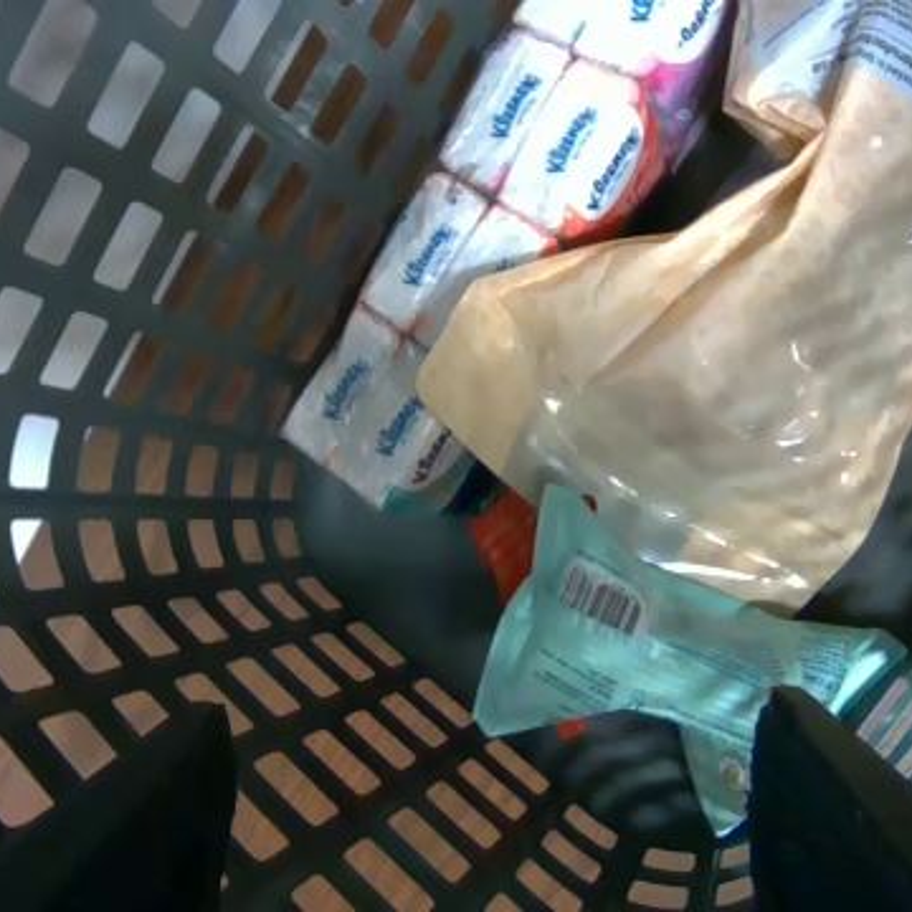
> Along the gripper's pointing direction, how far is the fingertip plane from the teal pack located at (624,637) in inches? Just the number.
4.1
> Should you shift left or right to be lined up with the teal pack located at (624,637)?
right
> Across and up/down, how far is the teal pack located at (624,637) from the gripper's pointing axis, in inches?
right by 1.9; down by 2.6
